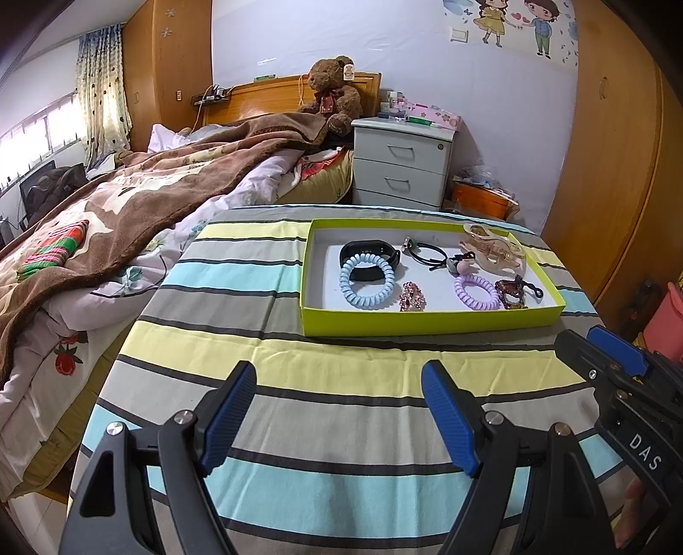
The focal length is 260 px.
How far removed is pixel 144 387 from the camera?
170 millimetres

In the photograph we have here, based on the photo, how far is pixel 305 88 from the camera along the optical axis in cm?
121.0

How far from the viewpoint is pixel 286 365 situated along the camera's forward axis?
19.8cm

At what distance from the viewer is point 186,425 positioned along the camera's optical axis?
0.216ft

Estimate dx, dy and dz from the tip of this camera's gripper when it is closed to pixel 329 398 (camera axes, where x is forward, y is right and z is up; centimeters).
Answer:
(4.9, -0.6, -4.1)

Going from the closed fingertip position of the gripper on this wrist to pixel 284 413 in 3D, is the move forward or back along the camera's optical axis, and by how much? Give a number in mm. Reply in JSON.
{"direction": "forward", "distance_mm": 38}

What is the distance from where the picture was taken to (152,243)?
0.43 m

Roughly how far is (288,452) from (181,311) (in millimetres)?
177

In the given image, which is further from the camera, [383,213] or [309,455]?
[383,213]

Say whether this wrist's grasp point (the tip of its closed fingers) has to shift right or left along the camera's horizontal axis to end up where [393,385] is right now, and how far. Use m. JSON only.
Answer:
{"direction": "right", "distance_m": 0.042}

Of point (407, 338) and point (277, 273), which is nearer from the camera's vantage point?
point (407, 338)

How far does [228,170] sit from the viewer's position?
2.460 ft

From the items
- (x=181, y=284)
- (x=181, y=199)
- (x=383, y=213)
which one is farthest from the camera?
(x=181, y=199)

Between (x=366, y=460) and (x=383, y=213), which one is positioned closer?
(x=366, y=460)

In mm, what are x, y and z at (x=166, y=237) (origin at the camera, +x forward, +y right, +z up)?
(456, -358, 118)

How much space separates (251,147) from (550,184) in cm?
148.9

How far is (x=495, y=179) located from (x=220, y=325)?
1398 millimetres

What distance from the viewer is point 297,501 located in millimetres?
123

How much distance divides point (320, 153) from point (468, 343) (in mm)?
1019

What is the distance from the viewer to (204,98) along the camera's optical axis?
140.2 cm

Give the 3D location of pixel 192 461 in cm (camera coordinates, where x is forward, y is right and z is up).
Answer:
(5.3, -4.0, -4.6)

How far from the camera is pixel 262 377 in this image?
189mm

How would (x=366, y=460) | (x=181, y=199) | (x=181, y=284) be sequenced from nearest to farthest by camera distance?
1. (x=366, y=460)
2. (x=181, y=284)
3. (x=181, y=199)

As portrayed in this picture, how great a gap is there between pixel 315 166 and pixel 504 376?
3.136 feet

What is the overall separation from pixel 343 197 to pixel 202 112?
156.6 centimetres

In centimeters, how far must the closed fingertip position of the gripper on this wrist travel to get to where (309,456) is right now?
7.5

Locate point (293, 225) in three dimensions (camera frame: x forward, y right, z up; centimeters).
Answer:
(36.1, -6.3, 9.7)
